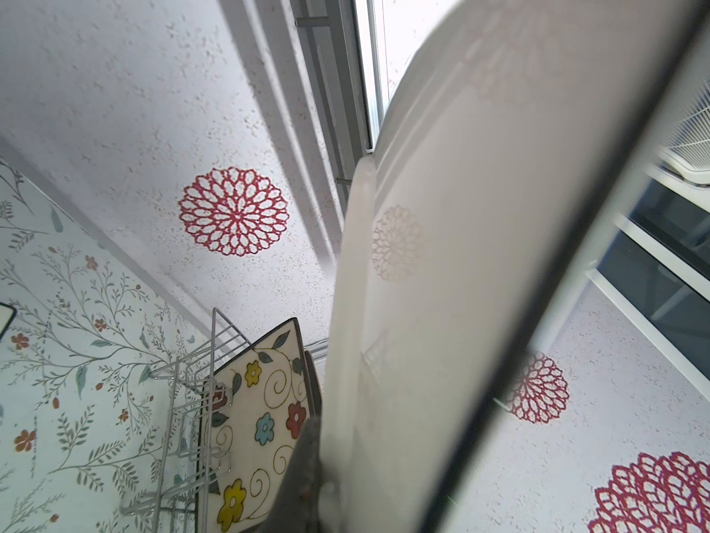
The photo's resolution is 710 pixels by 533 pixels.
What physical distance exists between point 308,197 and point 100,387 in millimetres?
361

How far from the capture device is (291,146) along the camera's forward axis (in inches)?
16.92

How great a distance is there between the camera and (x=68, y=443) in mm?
278

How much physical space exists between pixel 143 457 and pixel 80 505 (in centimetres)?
8.7

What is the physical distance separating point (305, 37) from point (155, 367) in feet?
1.459

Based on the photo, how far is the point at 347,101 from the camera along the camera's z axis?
27.5 centimetres

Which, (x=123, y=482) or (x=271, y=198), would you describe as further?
(x=271, y=198)

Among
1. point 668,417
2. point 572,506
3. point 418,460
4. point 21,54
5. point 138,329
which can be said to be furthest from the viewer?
point 668,417

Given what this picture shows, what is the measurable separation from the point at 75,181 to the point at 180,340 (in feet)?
0.882

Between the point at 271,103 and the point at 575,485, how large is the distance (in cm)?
82.5

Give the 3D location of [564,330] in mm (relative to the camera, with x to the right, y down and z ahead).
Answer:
(521, 150, 775)

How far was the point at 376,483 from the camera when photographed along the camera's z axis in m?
0.070

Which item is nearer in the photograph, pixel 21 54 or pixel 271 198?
pixel 21 54

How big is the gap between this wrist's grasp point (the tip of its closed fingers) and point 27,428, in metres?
0.333

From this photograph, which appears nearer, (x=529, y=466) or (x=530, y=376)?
(x=529, y=466)

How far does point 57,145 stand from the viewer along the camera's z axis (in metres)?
0.343

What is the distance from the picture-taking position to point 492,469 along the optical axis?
0.633m

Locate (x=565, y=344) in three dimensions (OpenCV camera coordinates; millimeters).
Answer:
(511, 178, 755)

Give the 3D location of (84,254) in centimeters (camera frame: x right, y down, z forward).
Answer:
(-34.2, -1.5, 36.1)

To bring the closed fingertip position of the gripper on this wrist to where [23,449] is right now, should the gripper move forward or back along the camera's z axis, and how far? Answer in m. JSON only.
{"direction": "forward", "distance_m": 0.148}

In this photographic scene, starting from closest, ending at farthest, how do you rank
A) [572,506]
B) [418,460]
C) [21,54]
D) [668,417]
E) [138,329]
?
[418,460]
[21,54]
[138,329]
[572,506]
[668,417]

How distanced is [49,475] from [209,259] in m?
0.334

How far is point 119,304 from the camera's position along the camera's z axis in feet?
1.290

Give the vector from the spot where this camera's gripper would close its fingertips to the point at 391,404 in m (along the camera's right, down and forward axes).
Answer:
(0.022, 0.012, 0.052)

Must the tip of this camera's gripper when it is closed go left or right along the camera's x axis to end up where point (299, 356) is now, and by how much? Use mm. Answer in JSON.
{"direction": "left", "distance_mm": 72}

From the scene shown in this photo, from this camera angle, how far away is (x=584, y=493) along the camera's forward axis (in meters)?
0.591

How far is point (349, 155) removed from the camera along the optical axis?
0.336m
